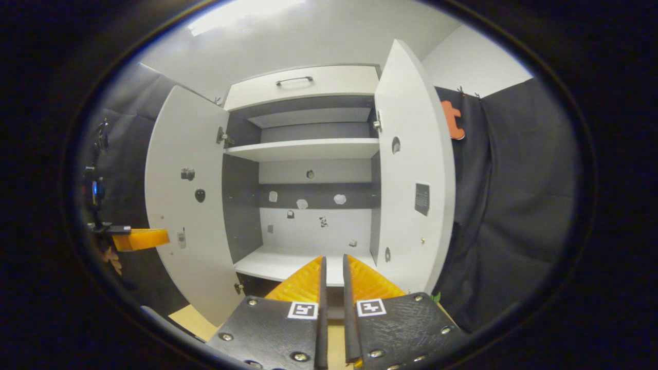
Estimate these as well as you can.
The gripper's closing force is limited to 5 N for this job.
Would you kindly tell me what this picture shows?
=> A fisheye view shows a robotic gripper with orange fingers in front of an open white and grey cabinet, with dark fabric hanging on both sides.
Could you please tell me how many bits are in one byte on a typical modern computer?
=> Eight bits
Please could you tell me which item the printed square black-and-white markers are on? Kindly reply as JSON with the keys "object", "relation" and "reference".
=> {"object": "square black-and-white markers", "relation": "on", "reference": "gripper"}
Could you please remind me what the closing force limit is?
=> 5 N
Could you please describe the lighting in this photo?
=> The scene is brightly lit, with a glowing light visible at the top.
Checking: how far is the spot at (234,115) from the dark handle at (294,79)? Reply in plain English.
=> I get 23.2 cm.
